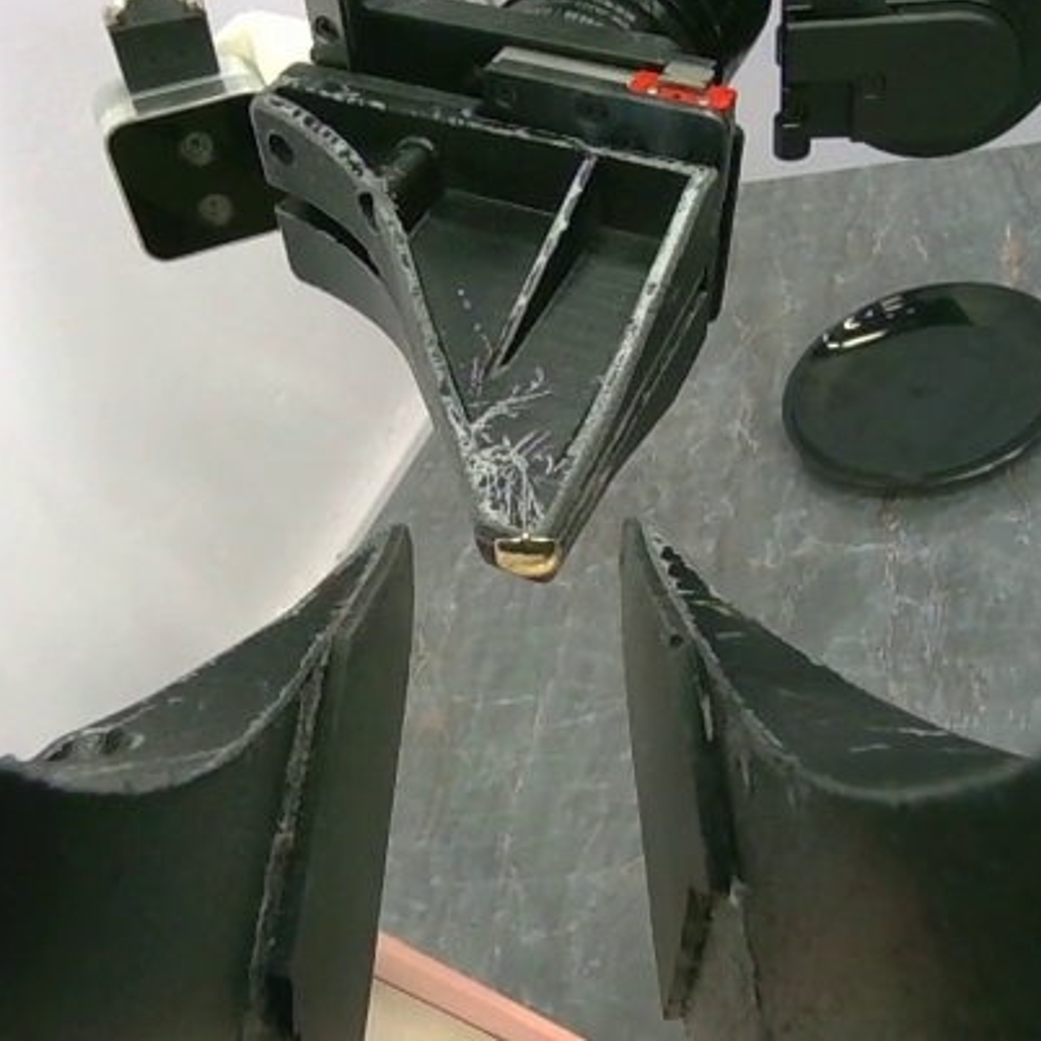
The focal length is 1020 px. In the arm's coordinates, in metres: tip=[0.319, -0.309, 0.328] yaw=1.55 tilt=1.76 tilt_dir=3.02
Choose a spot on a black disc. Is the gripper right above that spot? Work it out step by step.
Black disc: at (936, 381)
Spot straight below the gripper: (533, 570)
Gap right in the picture: about 0.087 m
Gap up in the picture: about 0.333 m
Picture right, in the arm's axes = (cos(yaw), sin(yaw)) = (cos(1.55), sin(1.55)) = (0.021, 1.000)
Picture up, in the arm's axes = (-sin(yaw), cos(yaw)) = (-1.000, 0.021)
Move = gap right * picture right + gap up * picture up = 0.087 * (0.021, 1.000) + 0.333 * (-1.000, 0.021) = (-0.331, 0.094) m
Goal = tip + move = (0.319, -0.309) + (-0.331, 0.094) = (-0.012, -0.215) m
Distance to move = sqrt((-0.331)^2 + 0.094^2) = 0.344 m
Lined up (within 0.02 m)? 0.344 >= 0.02, so no
